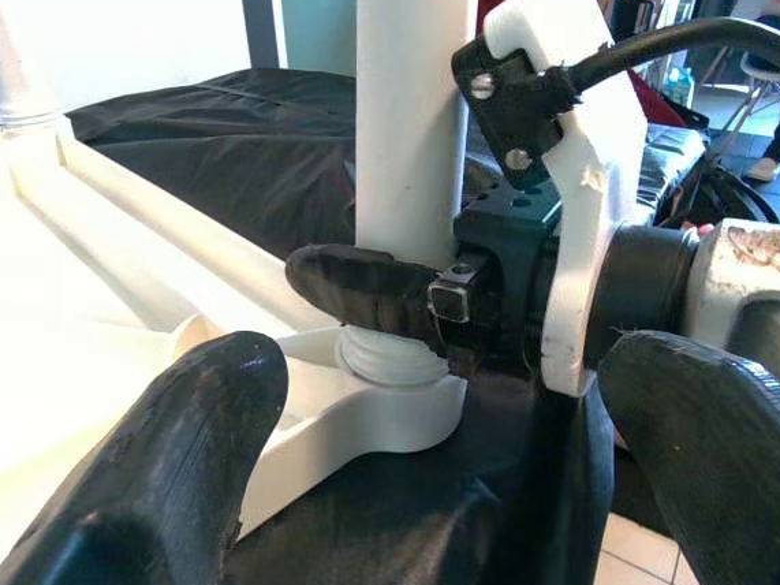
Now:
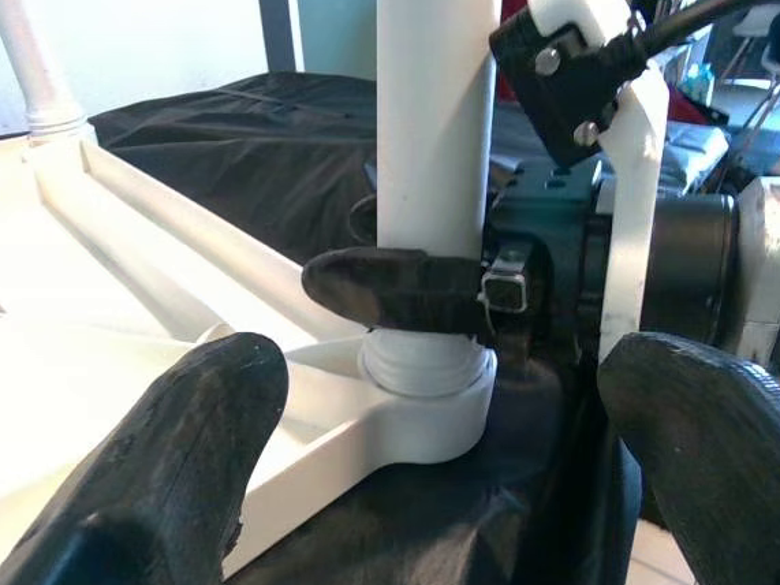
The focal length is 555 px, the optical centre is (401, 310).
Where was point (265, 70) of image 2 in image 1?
[248, 66]
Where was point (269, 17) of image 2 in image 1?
[252, 13]
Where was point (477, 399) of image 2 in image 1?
[452, 390]
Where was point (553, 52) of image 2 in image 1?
moved
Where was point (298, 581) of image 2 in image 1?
[274, 570]
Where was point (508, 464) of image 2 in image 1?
[483, 454]
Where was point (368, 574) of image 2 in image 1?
[343, 563]
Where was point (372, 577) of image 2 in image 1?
[347, 565]
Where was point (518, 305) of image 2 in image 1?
moved
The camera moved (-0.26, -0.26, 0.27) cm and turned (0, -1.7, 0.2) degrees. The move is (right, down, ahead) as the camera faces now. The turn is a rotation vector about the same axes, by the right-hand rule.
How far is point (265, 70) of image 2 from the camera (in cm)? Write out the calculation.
In image 1: (248, 66)
Lens distortion: small
Without the rotation = (248, 66) rotated by (0, 1.7, -0.2) degrees = (265, 68)
Shift in y = 68 - 70 = -2 px, too small to triangulate
Estimated depth: about 86.5 cm
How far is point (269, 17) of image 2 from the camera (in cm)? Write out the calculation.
In image 1: (252, 13)
Lens distortion: small
Without the rotation = (252, 13) rotated by (0, 1.7, -0.2) degrees = (268, 16)
Shift in x = 268 - 269 = -1 px, too small to triangulate
Estimated depth: about 85.2 cm
